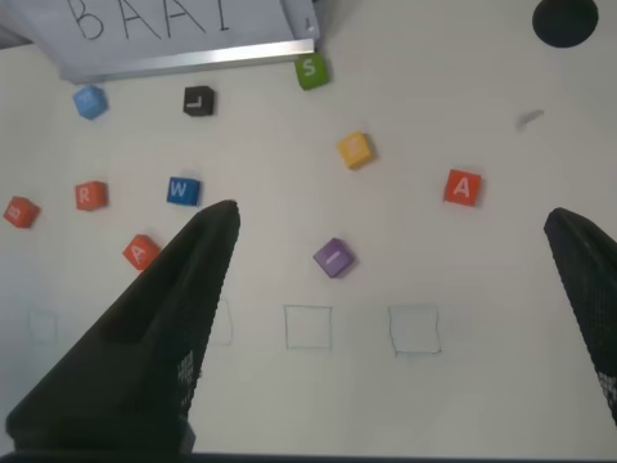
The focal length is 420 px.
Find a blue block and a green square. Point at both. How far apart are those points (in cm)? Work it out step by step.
Blue block: pixel (184, 187), depth ≈ 46.3 cm
Green square: pixel (312, 71), depth ≈ 43.8 cm
Difference across the image ≈ 18.8 cm
Depth difference = 46.3 − 43.8 = 2.5 cm
Straight-line distance = √(difference across the image² + depth difference²) = √(18.8² + 2.5²) = 19.0 cm
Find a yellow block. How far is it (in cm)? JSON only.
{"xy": [352, 147], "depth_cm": 42.3}
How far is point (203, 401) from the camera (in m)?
0.46
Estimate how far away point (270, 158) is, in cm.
46.0
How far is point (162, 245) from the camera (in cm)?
48.3
